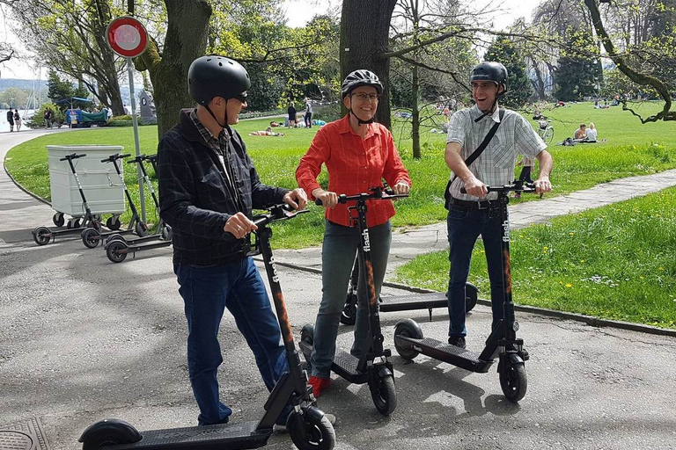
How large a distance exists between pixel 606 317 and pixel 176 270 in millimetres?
3874

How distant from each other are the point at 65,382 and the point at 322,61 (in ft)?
44.2

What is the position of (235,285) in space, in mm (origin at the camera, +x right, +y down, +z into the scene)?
(-558, 328, 3648)

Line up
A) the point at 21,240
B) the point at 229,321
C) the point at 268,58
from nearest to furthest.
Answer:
the point at 229,321, the point at 21,240, the point at 268,58

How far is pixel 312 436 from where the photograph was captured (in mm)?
3516

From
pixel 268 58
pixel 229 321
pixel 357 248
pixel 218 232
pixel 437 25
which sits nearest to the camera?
pixel 218 232

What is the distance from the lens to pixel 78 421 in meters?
4.16

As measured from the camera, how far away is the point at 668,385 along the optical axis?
4430 mm

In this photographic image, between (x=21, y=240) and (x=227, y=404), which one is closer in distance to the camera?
(x=227, y=404)

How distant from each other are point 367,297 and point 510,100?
10.0 metres

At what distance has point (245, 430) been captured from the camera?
3520 millimetres

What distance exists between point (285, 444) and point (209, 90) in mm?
1983

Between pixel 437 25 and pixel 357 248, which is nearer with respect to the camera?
pixel 357 248

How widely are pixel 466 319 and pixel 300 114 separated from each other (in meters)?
48.4

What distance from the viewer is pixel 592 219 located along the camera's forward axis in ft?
31.7

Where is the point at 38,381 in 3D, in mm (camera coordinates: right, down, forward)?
(-2168, 1136, 4848)

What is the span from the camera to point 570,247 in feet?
26.4

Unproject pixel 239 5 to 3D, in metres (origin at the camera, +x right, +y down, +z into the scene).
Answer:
(-2.84, -6.36, 19.42)

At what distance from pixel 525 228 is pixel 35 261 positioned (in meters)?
6.92

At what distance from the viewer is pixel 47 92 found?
221 feet

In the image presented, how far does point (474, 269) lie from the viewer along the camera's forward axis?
7.55m

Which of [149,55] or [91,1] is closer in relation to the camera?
[149,55]

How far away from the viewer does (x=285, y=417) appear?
3781 millimetres
